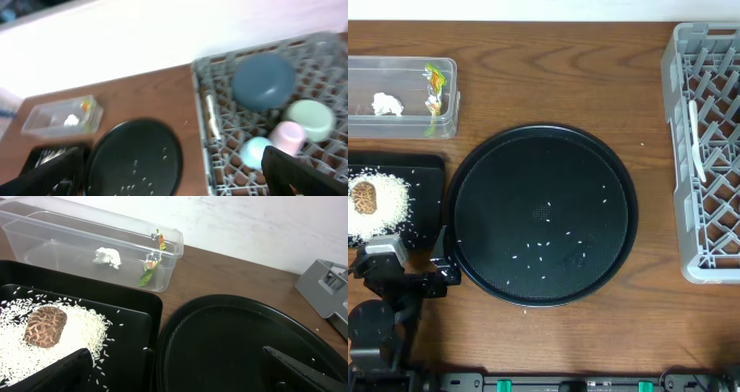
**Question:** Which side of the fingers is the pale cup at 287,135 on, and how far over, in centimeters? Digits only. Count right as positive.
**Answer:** 27.3

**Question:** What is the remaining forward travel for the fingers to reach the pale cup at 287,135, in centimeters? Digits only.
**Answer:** 27.1

